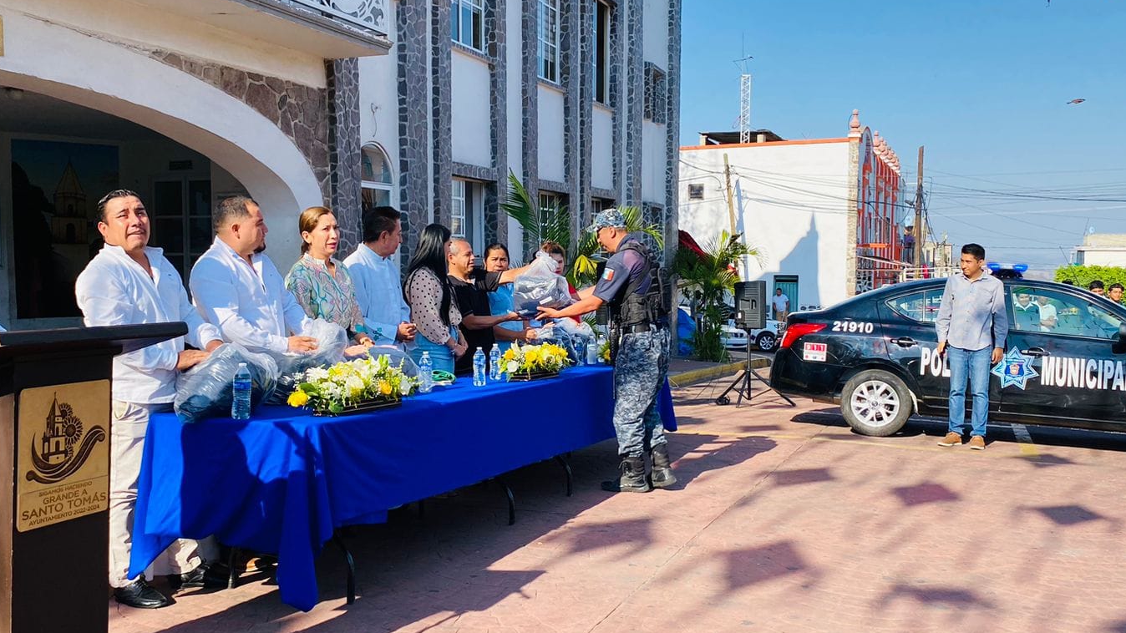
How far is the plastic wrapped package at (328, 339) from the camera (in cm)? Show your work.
Opposite edges: (318, 318), (318, 366)
Physical size: about 27.1 cm
Size in the image = 366 - 318 = 48 px
Focal length: about 960 px
Distance from the camera = focal length * physical size / size in the image = 960 * 27.1 / 48 = 542.0 cm
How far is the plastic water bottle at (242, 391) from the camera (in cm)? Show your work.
Opposite edges: (244, 362), (241, 419)
Physical size: about 28.0 cm
Size in the image = sqrt((244 - 241)^2 + (419 - 362)^2) = 57 px
Distance from the camera = focal length * physical size / size in the image = 960 * 28.0 / 57 = 471.6 cm
